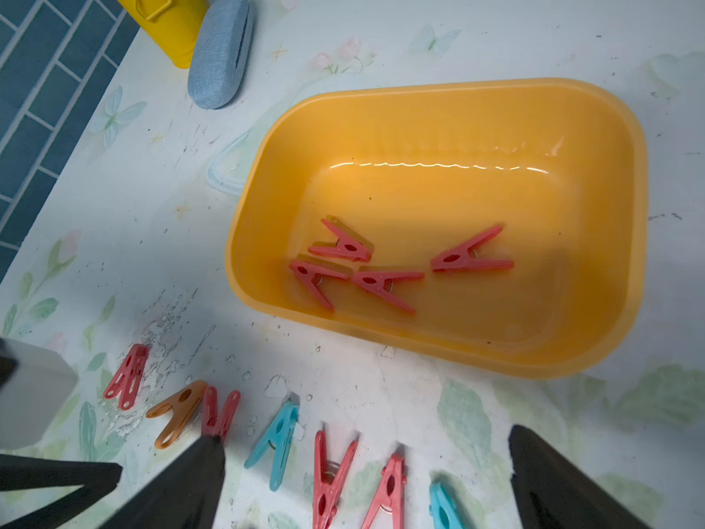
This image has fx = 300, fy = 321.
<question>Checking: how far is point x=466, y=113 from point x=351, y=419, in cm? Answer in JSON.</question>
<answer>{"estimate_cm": 22.6}</answer>
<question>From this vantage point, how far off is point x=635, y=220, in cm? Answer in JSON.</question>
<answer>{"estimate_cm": 14.3}</answer>
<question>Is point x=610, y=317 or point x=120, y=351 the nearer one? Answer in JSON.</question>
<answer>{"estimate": "point x=610, y=317"}</answer>
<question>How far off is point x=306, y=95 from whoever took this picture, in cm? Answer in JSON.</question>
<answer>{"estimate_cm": 34.8}</answer>
